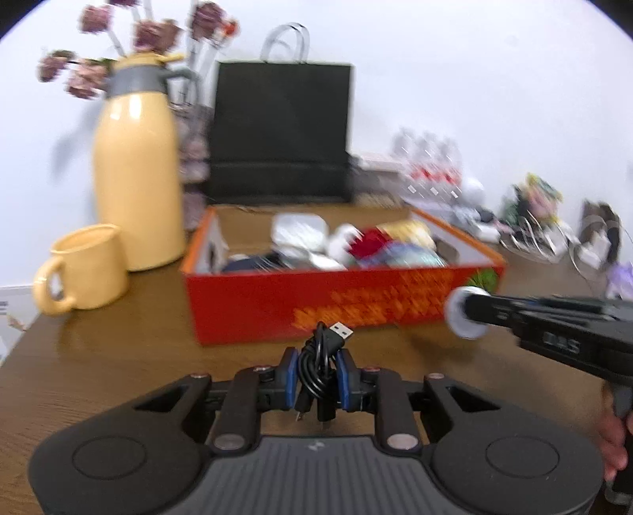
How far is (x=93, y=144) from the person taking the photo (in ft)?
0.908

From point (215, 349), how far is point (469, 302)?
20.6 centimetres

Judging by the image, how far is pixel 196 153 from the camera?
45.4cm

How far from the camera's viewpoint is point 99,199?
30.8 cm

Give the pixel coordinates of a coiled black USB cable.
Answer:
(317, 369)

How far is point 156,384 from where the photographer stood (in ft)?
0.646

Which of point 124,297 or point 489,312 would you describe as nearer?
point 489,312

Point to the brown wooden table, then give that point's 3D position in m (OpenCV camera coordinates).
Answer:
[99, 357], at (-0.200, 0.065, 0.210)

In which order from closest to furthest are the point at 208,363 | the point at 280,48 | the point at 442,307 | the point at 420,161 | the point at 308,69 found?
1. the point at 208,363
2. the point at 442,307
3. the point at 308,69
4. the point at 280,48
5. the point at 420,161

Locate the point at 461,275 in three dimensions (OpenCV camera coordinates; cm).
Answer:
(14.2, -1.0, 26.6)

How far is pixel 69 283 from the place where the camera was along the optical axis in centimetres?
24.8

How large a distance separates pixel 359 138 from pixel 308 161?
7.15 inches

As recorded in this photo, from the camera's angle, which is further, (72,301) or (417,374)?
(72,301)

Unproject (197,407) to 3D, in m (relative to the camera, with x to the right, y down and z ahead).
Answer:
(-0.037, 0.037, 0.079)

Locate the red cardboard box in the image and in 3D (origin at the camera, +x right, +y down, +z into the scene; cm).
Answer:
[336,305], at (1.6, 1.6, 24.9)

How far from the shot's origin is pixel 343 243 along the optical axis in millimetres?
355

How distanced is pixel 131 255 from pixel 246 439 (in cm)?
37.6

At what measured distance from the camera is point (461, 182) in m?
0.640

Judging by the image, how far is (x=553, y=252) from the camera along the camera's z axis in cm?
58.4

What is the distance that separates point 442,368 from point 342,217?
285 mm
